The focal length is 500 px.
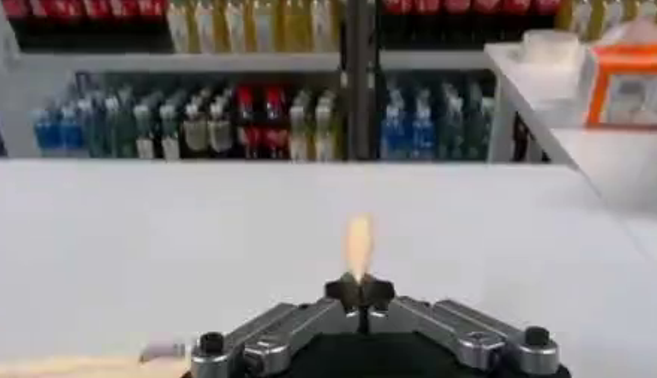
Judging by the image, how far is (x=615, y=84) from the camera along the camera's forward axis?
23.33 inches

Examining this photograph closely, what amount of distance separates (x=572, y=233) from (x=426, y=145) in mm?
898

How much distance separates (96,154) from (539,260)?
133.9 centimetres

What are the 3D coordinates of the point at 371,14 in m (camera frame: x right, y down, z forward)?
(0.096, -0.392, 1.106)

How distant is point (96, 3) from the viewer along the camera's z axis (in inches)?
49.30

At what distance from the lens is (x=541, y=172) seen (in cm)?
52.3

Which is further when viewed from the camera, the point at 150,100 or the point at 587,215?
the point at 150,100

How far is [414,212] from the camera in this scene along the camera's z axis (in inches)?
18.18

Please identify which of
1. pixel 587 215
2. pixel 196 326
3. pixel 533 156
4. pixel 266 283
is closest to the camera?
pixel 196 326

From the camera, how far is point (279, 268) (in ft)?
1.300

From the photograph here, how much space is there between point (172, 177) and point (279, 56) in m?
0.773

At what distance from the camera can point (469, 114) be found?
1273 mm

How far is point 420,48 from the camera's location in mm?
1199

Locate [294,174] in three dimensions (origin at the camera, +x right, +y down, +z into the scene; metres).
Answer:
(-0.036, -0.016, 0.537)

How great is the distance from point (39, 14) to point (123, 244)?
1124 millimetres

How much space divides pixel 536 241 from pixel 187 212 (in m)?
0.318

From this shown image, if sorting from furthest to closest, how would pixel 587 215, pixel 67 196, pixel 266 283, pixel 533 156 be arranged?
pixel 533 156, pixel 67 196, pixel 587 215, pixel 266 283

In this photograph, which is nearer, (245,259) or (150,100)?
(245,259)

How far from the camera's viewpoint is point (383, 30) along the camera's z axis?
1.214m

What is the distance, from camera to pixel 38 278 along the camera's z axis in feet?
1.300

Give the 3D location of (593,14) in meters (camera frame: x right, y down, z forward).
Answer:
(0.632, -0.415, 1.144)

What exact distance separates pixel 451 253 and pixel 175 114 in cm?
113.5

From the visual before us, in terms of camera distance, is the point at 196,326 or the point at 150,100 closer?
the point at 196,326
